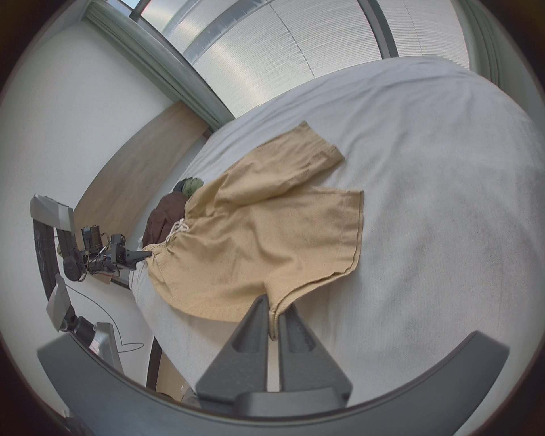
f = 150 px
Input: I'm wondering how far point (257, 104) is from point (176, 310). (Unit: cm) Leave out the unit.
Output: 145.4
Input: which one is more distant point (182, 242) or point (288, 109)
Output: point (288, 109)
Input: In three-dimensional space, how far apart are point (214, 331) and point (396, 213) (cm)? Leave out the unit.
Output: 30.6
